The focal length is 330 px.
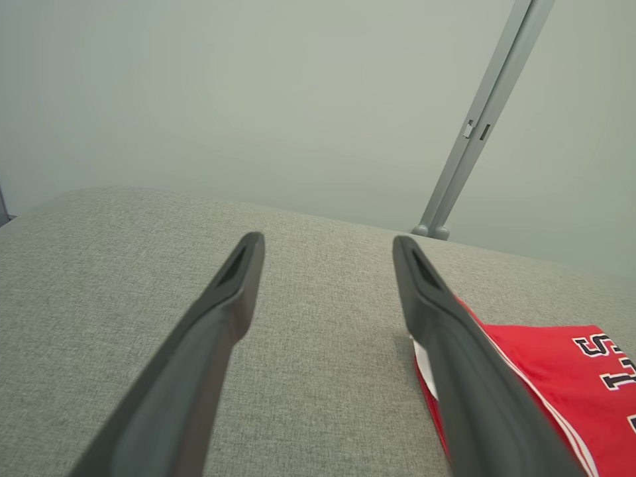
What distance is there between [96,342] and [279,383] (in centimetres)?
12.5

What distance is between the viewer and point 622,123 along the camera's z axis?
2.019ft

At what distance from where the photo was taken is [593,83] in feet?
1.89

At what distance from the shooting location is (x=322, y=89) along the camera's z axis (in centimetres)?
56.5

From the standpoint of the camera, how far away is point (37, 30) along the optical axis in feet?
1.61

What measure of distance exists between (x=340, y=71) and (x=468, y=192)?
0.37 metres

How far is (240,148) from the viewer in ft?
2.02

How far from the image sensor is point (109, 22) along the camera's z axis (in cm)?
49.1

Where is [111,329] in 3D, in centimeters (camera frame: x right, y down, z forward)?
(-14.4, 6.4, 22.4)

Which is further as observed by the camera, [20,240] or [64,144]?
[64,144]

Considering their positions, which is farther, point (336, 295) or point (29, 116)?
point (29, 116)

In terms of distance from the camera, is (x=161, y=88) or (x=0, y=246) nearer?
(x=0, y=246)

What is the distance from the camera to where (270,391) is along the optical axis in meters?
0.21

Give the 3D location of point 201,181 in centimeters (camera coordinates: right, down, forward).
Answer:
(-23.7, -11.4, 65.3)

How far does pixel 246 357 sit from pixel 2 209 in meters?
0.77

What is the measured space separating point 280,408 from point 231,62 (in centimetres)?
53.2

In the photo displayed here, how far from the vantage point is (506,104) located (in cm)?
59.6
